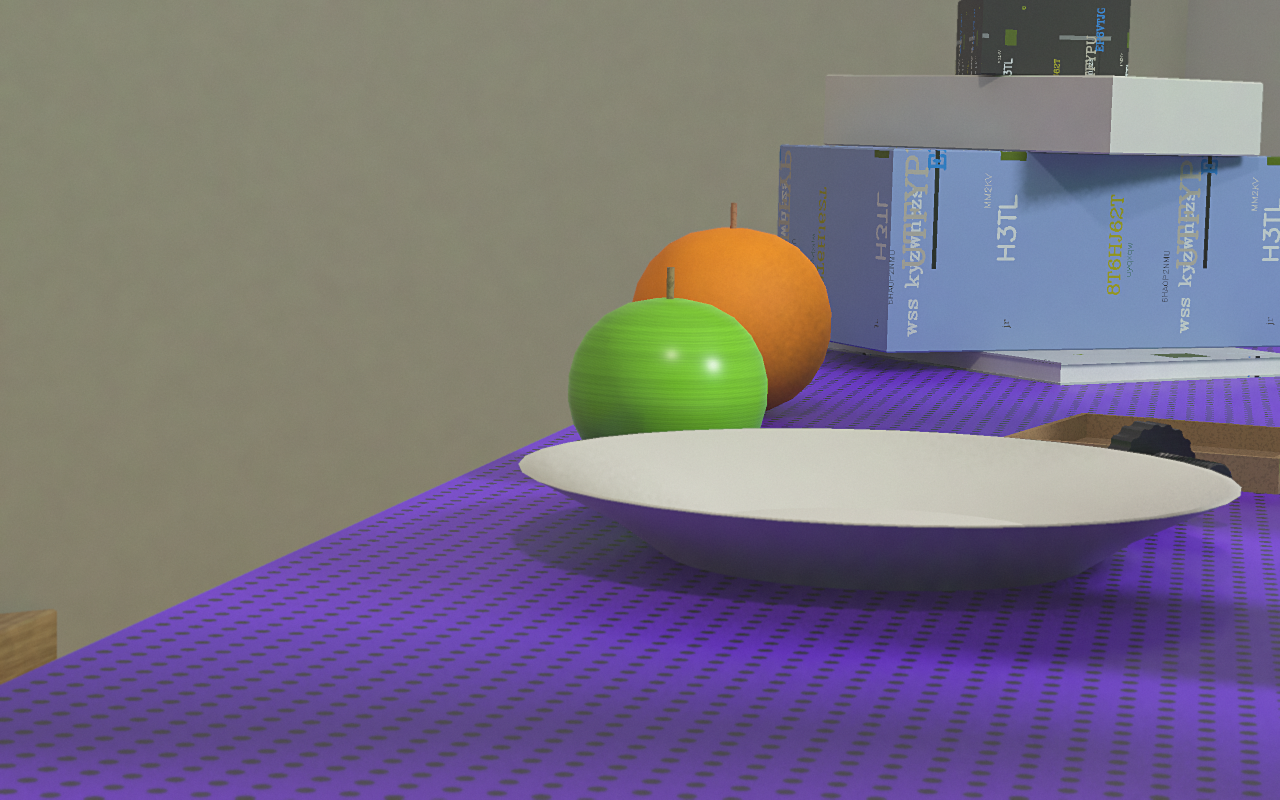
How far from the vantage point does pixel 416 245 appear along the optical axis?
4.21 metres

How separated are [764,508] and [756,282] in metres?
0.26

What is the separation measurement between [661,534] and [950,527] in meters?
0.09

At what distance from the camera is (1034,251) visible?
1247 mm

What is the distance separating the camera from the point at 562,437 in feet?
3.13

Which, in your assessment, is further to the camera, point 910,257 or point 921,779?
point 910,257

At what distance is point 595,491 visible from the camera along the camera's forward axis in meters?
0.72

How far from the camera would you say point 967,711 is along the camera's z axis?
1.710ft

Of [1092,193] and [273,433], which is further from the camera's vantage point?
[273,433]

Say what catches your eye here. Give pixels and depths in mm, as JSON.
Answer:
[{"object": "box", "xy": [1043, 37], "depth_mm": 1244}]

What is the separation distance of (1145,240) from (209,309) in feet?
9.47

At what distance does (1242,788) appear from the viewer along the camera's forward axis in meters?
0.47

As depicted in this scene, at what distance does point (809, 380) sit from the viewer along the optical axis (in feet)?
3.39

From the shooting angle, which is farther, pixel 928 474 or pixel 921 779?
pixel 928 474

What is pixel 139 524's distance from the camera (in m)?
3.98

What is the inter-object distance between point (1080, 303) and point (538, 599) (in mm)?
679

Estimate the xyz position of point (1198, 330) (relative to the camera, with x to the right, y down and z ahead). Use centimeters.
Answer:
(27.8, -3.5, 128.9)

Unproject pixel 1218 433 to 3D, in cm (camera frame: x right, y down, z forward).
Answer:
(21.1, 1.2, 94.5)
